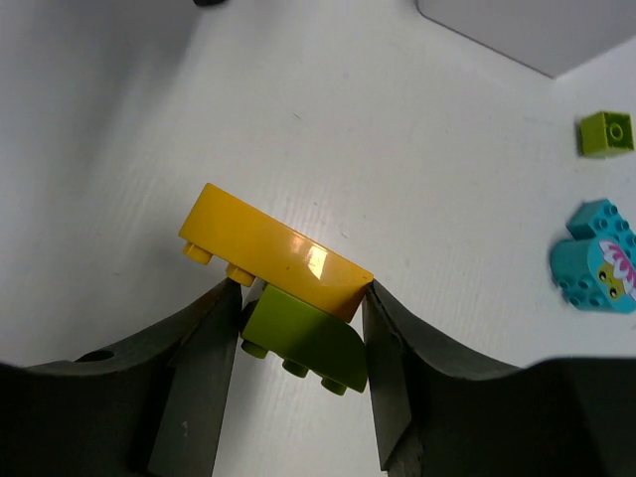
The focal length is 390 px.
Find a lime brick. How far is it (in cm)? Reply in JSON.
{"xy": [303, 342], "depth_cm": 12.8}
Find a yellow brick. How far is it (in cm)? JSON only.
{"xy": [273, 253], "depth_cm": 12.7}
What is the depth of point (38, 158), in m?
0.206
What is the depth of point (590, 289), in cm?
28.4
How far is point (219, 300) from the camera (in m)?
0.116
